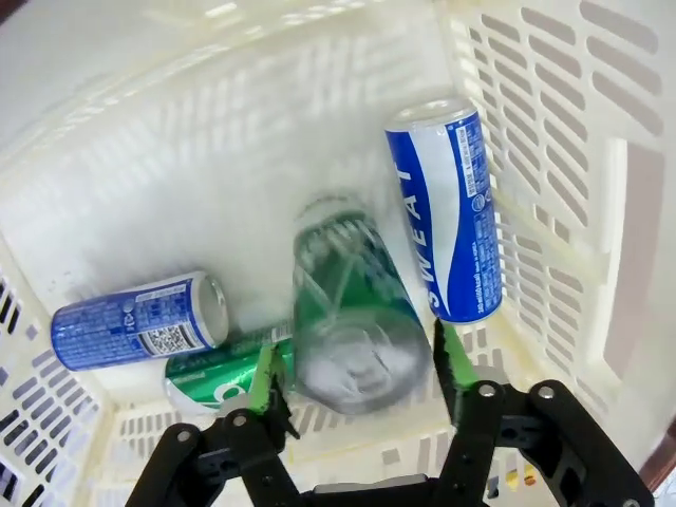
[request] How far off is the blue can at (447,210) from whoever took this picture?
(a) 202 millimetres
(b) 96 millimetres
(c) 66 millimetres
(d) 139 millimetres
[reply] (a)
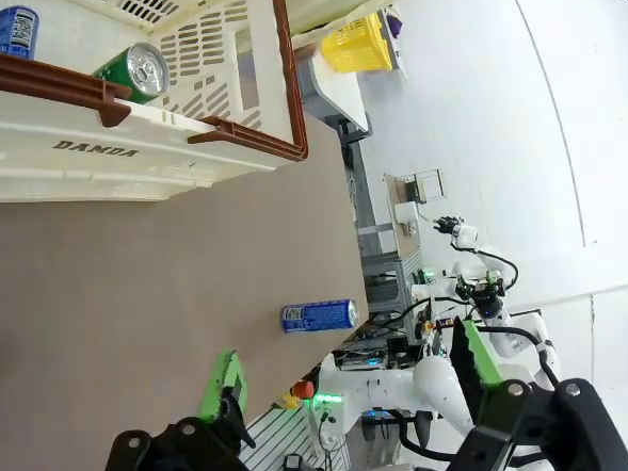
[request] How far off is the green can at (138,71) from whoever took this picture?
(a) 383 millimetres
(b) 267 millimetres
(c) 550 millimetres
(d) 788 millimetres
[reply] (b)
